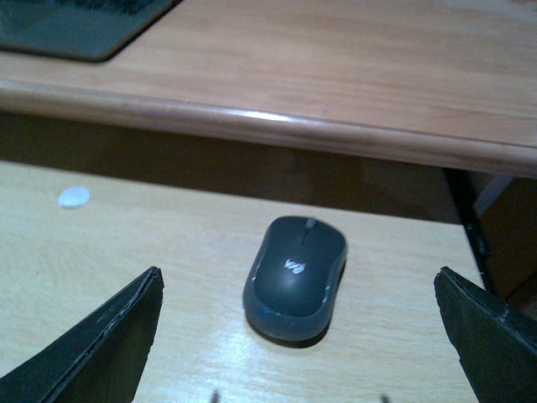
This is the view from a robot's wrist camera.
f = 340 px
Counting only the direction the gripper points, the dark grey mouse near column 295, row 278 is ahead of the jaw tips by 0.075 m.
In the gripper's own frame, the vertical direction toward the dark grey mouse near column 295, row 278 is down.
